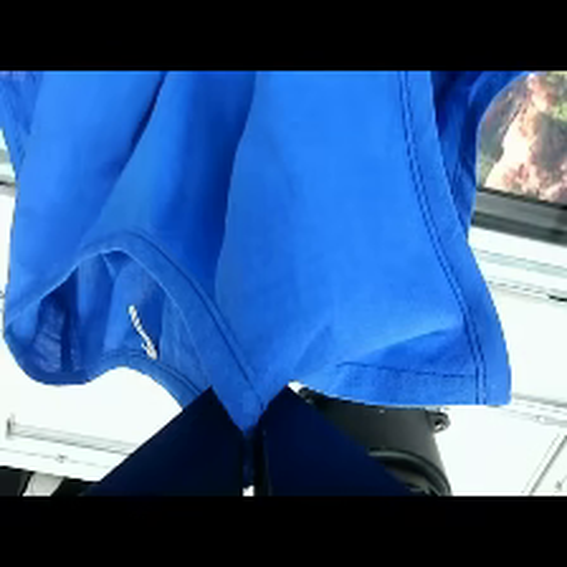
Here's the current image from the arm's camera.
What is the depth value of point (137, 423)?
496 mm
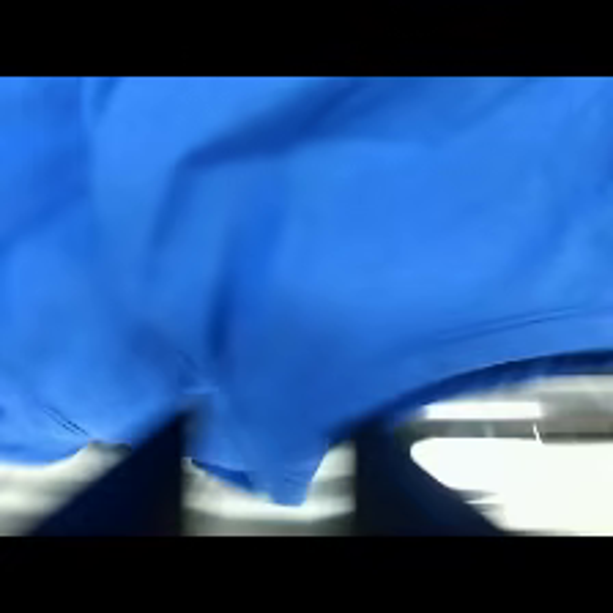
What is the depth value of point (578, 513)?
220 mm
